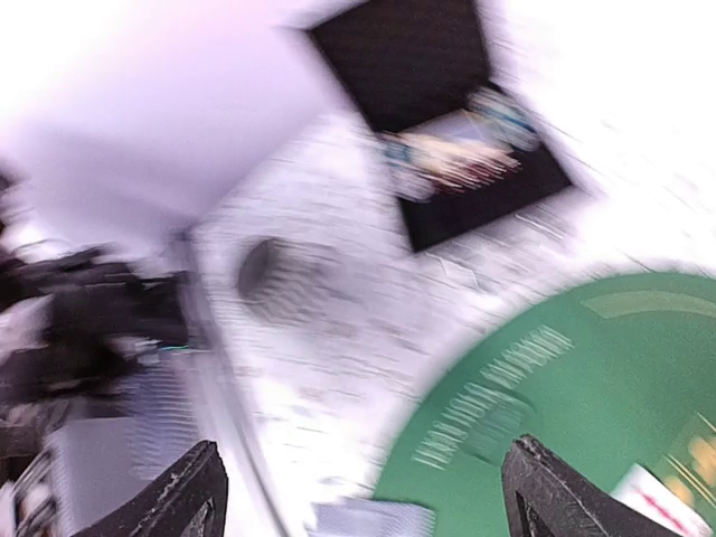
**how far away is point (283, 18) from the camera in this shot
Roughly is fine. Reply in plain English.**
Seen from the camera, point (283, 18) lies at a depth of 53 centimetres.

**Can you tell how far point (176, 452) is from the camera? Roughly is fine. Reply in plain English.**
Point (176, 452) has a depth from the camera of 41 centimetres.

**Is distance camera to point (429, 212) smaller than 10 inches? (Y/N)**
N

